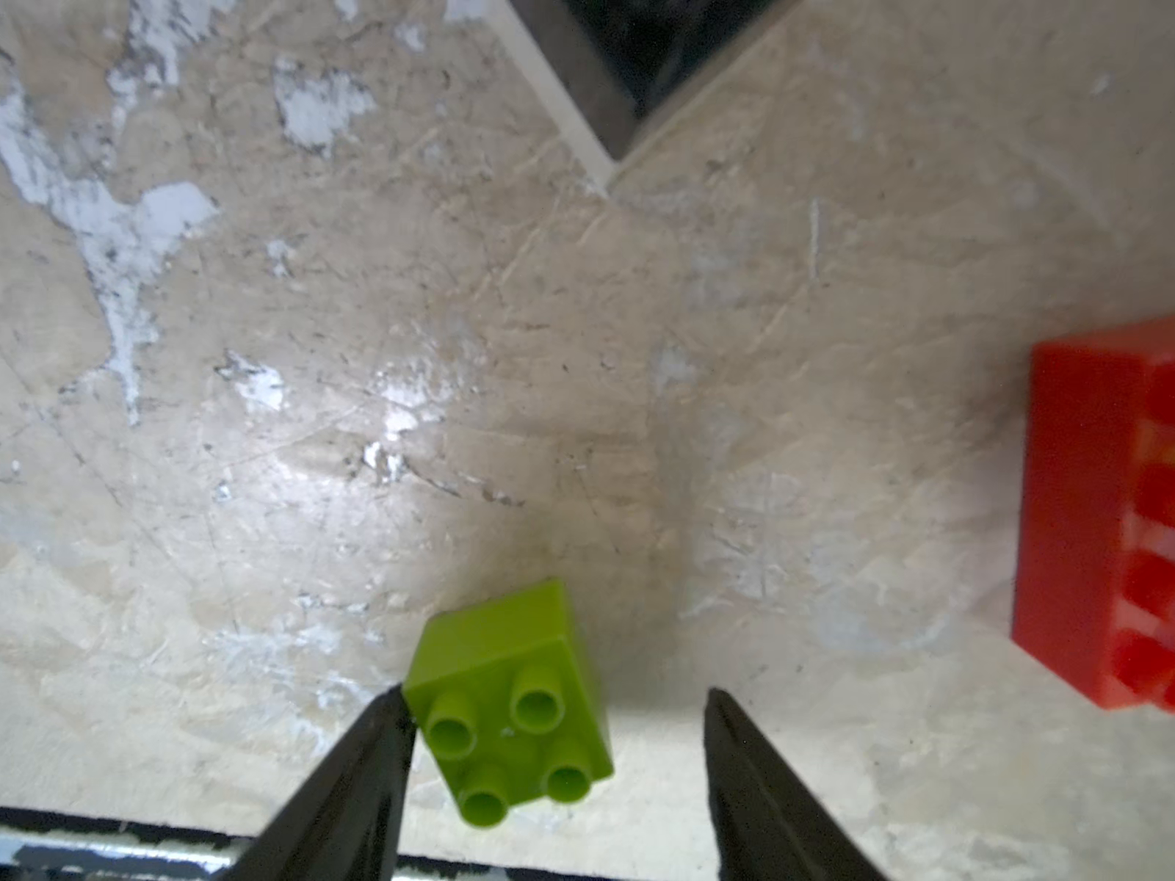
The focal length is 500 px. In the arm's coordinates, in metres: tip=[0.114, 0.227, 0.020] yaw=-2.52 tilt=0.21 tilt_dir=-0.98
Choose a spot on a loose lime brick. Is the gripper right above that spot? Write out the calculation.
Loose lime brick: pixel (510, 701)
Going straight down, the gripper lands at: (551, 721)
Error right in the image ≈ -0.007 m
Error up in the image ≈ 0.011 m
Image right, in the arm's axes = (cos(yaw), sin(yaw)) = (cos(-2.52), sin(-2.52)) = (-0.813, -0.582)
Image up, in the arm's axes = (-sin(yaw), cos(yaw)) = (0.582, -0.813)
Move = error right × image right + error up × image up = -0.007 × (-0.813, -0.582) + 0.011 × (0.582, -0.813) = (0.012, -0.005) m
Goal = tip + move = (0.114, 0.227) + (0.012, -0.005) = (0.126, 0.222) m
Distance to move = √(0.012² + (-0.005)²) = 0.013 m
Lined up (within 0.02 m)? 0.013 < 0.02, so yes
